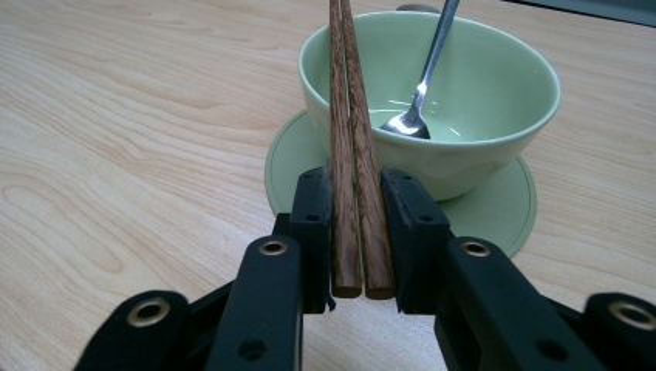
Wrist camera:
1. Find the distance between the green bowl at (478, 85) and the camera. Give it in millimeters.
~198 mm
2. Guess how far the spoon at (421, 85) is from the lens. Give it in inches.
~8 in
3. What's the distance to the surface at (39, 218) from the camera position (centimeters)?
~18 cm
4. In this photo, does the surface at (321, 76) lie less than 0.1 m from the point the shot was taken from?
nope
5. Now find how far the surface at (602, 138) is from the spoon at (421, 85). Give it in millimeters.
~144 mm
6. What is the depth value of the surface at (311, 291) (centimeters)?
~8 cm
